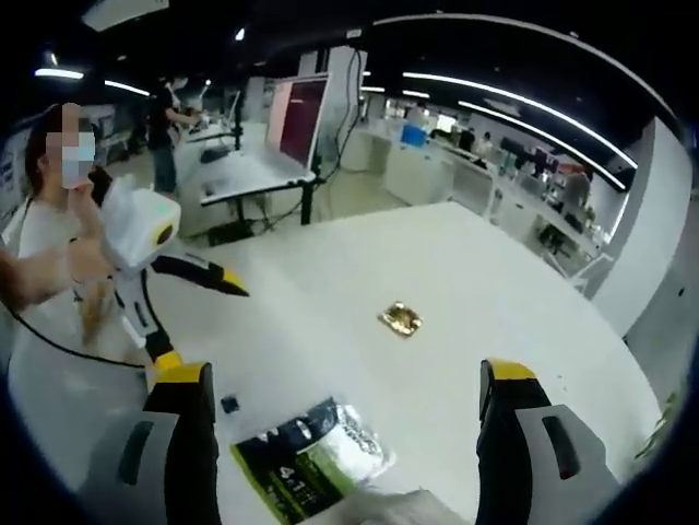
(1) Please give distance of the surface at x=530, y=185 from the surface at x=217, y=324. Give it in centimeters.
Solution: 420.0 cm
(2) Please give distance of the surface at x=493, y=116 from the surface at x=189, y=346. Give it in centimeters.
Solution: 606.0 cm
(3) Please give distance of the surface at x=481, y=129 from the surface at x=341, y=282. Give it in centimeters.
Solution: 578.5 cm
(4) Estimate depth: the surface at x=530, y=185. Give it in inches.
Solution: 106.7 in
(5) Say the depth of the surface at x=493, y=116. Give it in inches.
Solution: 145.6 in
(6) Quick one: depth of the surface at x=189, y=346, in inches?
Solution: 10.7 in
